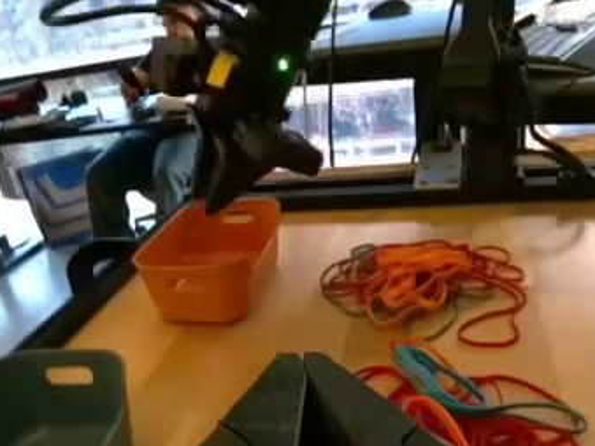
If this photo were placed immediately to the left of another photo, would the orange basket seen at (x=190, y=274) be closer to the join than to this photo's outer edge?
No
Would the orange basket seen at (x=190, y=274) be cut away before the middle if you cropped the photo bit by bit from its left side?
Yes
